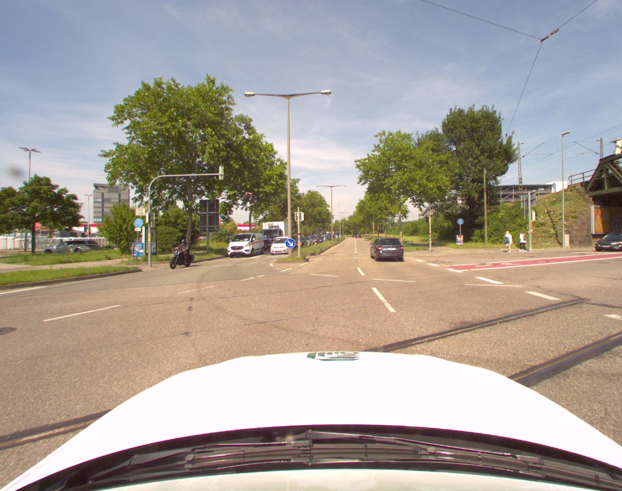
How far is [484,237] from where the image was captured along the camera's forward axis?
3655 centimetres

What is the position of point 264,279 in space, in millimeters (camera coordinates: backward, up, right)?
(-11919, -1221, -1688)

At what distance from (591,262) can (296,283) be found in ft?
49.1

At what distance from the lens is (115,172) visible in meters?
21.6

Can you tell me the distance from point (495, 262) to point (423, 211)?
17628mm

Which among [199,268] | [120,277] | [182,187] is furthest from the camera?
[182,187]

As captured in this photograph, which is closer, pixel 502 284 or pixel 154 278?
pixel 502 284

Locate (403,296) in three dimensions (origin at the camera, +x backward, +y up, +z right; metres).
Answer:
(-7.89, -1.25, 2.33)

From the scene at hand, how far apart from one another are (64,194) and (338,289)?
33746mm

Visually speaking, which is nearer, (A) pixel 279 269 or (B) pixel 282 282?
(B) pixel 282 282

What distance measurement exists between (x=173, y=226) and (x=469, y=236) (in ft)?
121

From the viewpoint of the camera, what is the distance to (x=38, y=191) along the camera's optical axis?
28.4 m

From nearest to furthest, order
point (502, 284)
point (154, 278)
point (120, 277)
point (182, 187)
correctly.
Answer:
point (502, 284) < point (154, 278) < point (120, 277) < point (182, 187)

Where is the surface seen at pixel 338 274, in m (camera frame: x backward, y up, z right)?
(-12.85, -1.14, 1.14)

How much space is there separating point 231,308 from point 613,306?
7858 mm

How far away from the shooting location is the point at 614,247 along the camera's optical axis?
22960 mm

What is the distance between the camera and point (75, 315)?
6.89m

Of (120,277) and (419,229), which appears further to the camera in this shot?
(419,229)

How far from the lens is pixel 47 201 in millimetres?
30506

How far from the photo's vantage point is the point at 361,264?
55.7ft

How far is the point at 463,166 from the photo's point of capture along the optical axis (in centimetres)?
3587

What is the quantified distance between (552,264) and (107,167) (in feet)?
88.2

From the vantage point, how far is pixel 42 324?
6287 millimetres
